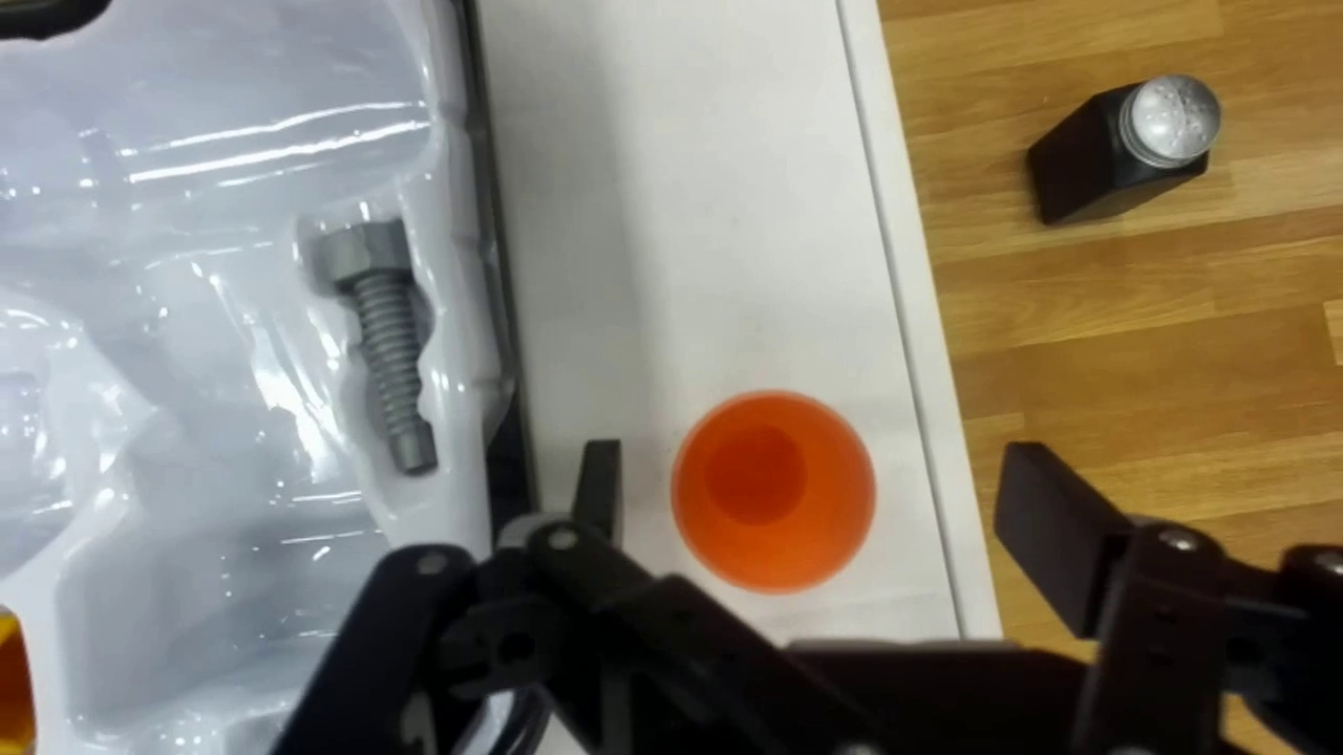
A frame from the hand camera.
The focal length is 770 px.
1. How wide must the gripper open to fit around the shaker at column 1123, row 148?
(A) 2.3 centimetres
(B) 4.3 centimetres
(B) 4.3 centimetres
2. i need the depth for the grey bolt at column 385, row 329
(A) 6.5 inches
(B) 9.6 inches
(A) 6.5 inches
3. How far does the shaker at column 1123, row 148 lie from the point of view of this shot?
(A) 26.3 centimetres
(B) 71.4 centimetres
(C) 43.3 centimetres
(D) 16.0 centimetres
(A) 26.3 centimetres
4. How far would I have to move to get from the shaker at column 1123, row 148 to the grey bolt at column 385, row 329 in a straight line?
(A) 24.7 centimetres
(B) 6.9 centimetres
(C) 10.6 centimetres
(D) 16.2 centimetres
(A) 24.7 centimetres
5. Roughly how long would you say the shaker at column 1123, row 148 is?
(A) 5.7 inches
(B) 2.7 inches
(B) 2.7 inches
